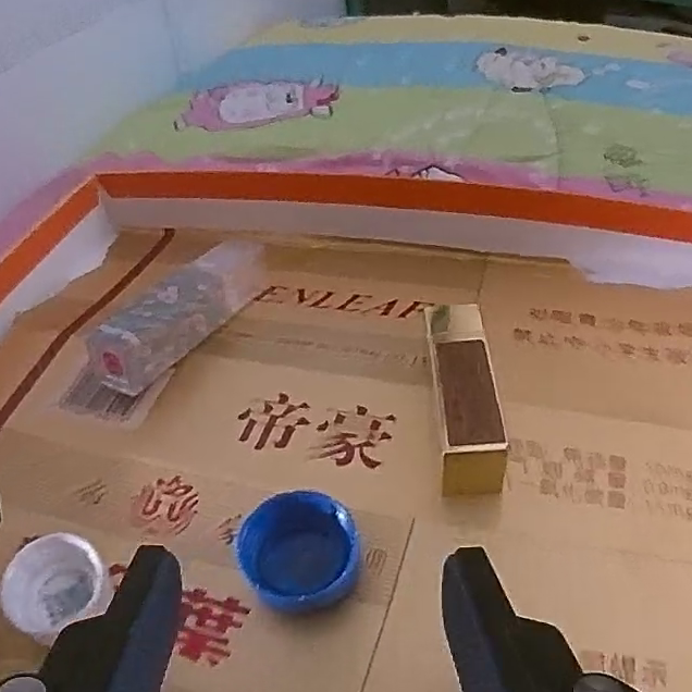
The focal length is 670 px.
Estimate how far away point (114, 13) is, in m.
0.44
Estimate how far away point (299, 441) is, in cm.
19.9
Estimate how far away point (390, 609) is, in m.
0.16
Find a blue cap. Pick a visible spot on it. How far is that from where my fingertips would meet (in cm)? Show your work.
Where the fingertips would meet: pixel (322, 573), depth ≈ 12.9 cm
Blue cap: pixel (295, 544), depth ≈ 17.0 cm
Ahead = object depth − fingertip depth = 17.0 − 12.9 = 4.1 cm
Right of the fingertips ≈ -0.7 cm
Down from the fingertips ≈ 0.4 cm
Distance = √(ahead² + right² + down²) = √(4.1² + (-0.7)² + 0.4²) = 4.2 cm
